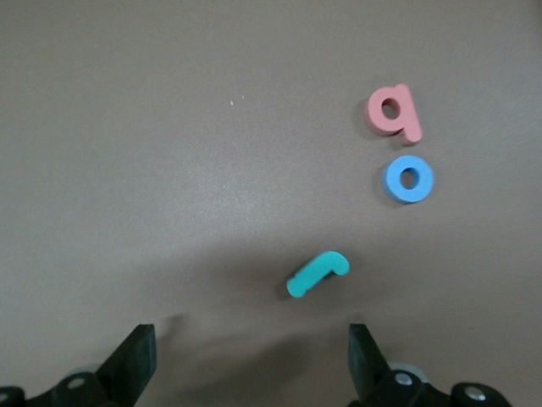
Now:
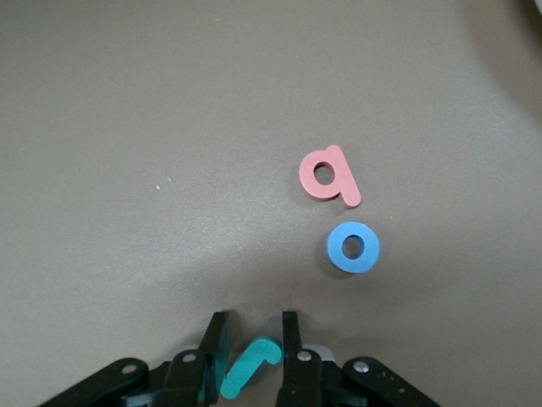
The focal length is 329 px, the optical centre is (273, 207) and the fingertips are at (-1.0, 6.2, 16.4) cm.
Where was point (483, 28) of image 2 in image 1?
out of view
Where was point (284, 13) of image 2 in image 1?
out of view
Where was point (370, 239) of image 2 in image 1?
[425, 173]
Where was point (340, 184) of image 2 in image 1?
[405, 120]
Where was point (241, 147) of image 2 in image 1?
[313, 76]
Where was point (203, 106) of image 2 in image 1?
[280, 33]
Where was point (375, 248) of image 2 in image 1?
[429, 181]
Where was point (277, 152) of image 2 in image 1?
[346, 85]
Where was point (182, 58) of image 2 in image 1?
out of view
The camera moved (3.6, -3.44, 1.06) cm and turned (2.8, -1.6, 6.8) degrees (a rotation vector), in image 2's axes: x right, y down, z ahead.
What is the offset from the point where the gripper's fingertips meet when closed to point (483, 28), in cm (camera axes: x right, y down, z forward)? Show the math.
Same point in image 1: out of view, so can't triangulate
Depth by eye ≈ 18.3 cm
Right of the camera = (x - centre x) · depth / focal length = (483 - 273) · 18.3 / 329 = 11.7 cm
Down from the camera = (y - centre y) · depth / focal length = (28 - 207) · 18.3 / 329 = -10.0 cm
Offset = (right, down, depth) - fingertips = (11.7, -10.0, 18.3) - (-1.0, 6.2, 16.4) = (12.7, -16.2, 1.9) cm
Would the fingertips close on that exact spot? no
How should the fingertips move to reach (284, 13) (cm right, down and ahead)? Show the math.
Same point in image 1: out of view, so can't triangulate
Depth by eye ≈ 18.6 cm
Right of the camera = (x - centre x) · depth / focal length = (284 - 273) · 18.6 / 329 = 0.6 cm
Down from the camera = (y - centre y) · depth / focal length = (13 - 207) · 18.6 / 329 = -11.0 cm
Offset = (right, down, depth) - fingertips = (0.6, -11.0, 18.6) - (-1.0, 6.2, 16.4) = (1.6, -17.2, 2.2) cm
Would the fingertips close on that exact spot? no
